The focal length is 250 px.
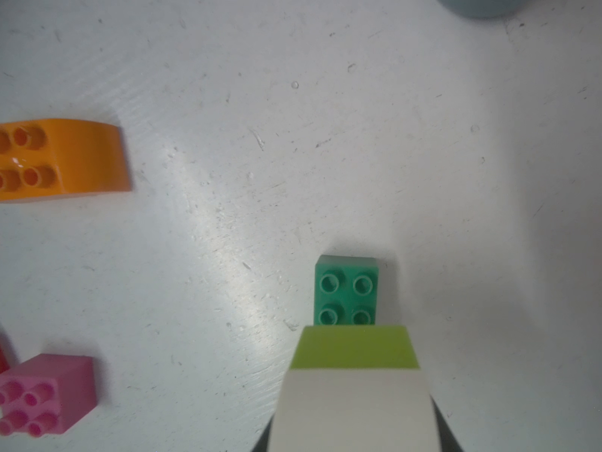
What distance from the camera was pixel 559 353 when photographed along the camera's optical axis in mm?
126

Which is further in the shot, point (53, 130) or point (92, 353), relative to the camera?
point (92, 353)

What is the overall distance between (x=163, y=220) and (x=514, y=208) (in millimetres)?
192

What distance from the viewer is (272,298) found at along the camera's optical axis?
0.483 ft

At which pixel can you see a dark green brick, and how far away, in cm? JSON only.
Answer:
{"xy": [345, 291], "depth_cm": 12.3}

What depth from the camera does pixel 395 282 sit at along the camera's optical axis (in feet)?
0.45

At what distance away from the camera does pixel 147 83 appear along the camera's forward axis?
0.14m

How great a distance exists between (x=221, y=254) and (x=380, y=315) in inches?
3.77

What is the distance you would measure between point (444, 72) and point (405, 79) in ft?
0.07

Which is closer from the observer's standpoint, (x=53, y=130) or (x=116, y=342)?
(x=53, y=130)

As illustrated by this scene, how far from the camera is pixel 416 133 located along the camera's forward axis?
126 mm

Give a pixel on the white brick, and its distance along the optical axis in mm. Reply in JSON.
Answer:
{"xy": [355, 406], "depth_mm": 54}

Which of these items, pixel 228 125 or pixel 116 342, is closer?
pixel 228 125

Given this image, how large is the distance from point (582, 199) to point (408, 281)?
10.3cm

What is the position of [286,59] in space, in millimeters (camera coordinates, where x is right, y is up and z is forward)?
(-6, 78, 132)

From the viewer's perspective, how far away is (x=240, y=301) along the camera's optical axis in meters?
0.15

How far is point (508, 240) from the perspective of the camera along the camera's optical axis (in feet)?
0.41

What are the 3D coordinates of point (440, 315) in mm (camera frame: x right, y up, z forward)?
(80, -48, 134)

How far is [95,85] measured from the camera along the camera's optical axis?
149mm
